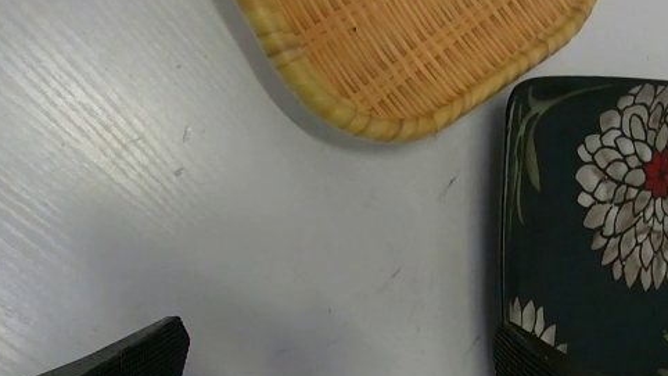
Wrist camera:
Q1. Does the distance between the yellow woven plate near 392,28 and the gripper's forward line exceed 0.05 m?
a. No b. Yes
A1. a

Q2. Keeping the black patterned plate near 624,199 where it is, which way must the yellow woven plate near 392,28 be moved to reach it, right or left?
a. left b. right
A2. b

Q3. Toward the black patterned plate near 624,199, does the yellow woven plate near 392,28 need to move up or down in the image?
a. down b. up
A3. a

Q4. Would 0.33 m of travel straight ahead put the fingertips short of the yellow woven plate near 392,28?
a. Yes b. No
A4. b

